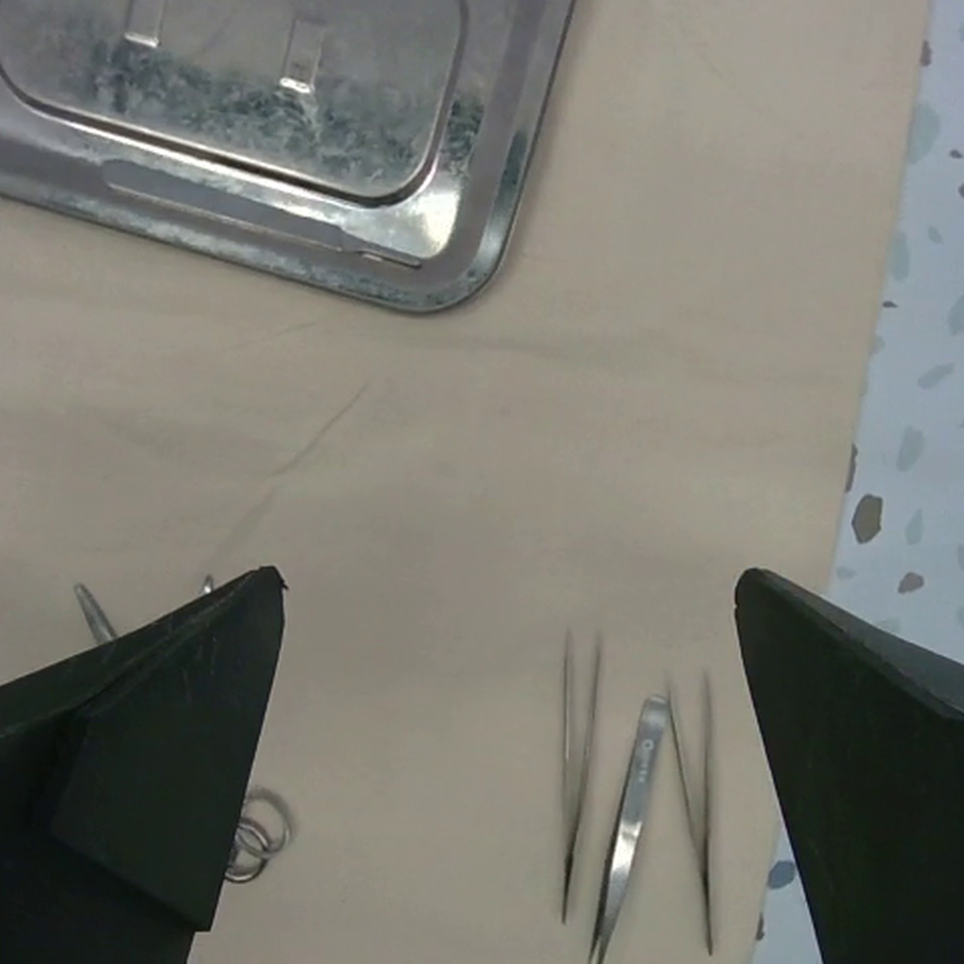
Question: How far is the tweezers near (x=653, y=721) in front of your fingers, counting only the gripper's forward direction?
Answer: 5.8 centimetres

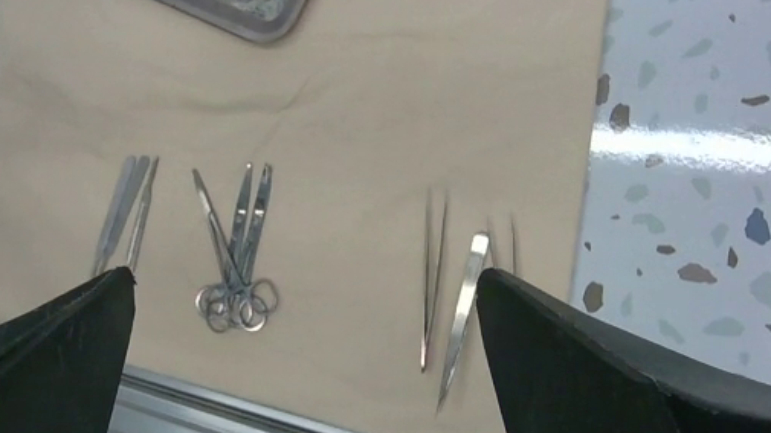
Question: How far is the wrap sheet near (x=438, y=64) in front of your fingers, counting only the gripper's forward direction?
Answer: 28.0 centimetres

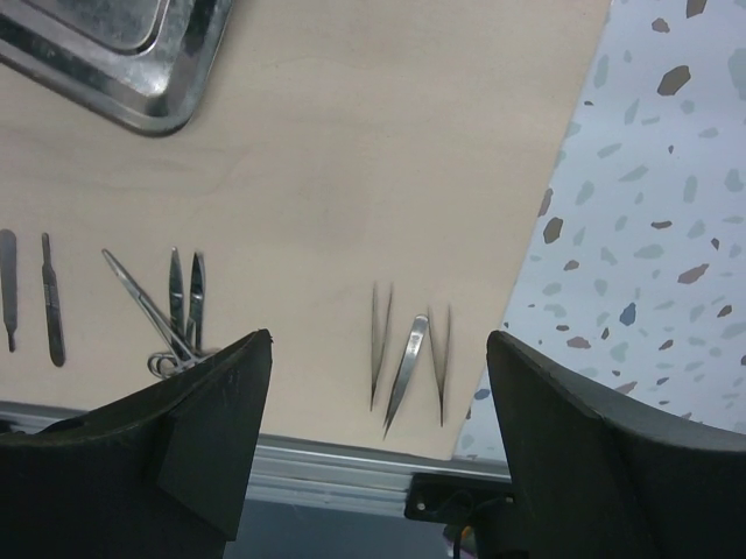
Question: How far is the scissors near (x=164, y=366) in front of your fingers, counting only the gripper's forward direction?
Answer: 11.8 centimetres

